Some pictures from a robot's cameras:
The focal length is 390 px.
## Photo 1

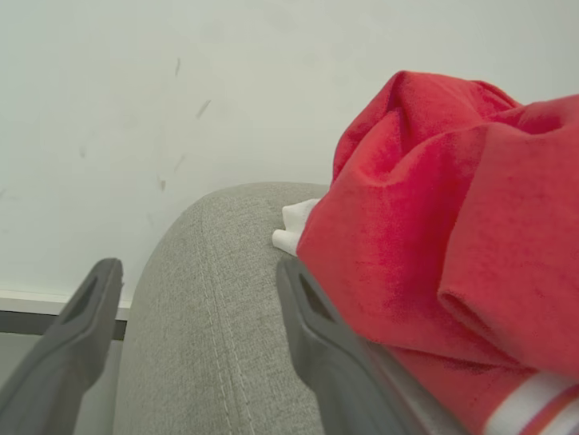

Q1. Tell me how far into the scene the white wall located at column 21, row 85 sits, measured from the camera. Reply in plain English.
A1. Close to 34.4 cm.

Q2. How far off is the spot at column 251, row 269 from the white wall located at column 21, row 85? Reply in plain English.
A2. Around 31.8 cm.

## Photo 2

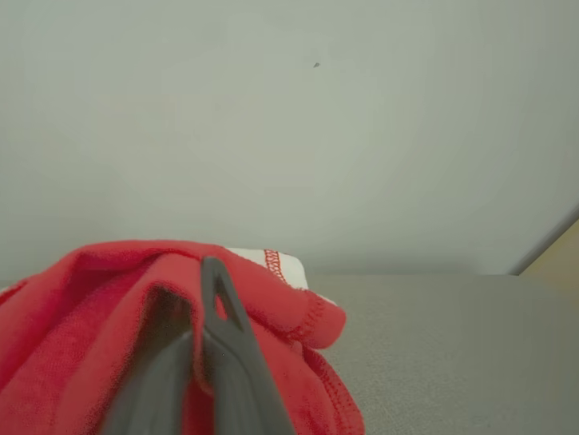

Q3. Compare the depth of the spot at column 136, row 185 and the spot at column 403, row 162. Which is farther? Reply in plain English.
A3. Probably the spot at column 403, row 162.

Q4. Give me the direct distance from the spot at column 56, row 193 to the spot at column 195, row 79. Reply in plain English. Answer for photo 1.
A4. Best guess: 19.3 cm.

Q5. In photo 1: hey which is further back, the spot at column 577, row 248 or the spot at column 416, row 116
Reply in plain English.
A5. The spot at column 416, row 116 is further away.

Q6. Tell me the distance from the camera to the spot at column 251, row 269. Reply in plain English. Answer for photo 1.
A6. That's 19.6 cm.

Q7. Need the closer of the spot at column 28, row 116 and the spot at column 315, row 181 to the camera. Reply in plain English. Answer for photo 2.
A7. Going with the spot at column 28, row 116.

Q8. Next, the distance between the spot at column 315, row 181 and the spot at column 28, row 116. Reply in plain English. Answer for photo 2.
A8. It's about 31.9 cm.

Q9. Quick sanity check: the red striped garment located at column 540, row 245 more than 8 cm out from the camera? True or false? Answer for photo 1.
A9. true

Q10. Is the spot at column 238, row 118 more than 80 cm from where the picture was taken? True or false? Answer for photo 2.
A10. false

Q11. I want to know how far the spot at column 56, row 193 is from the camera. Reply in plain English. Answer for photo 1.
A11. It's about 39.5 cm away.

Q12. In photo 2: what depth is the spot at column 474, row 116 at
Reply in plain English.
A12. 53.0 cm, roughly.

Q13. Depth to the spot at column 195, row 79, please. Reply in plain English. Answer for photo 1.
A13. Depth: 38.9 cm.

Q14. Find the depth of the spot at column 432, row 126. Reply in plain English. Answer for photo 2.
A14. Somewhere near 51.4 cm.

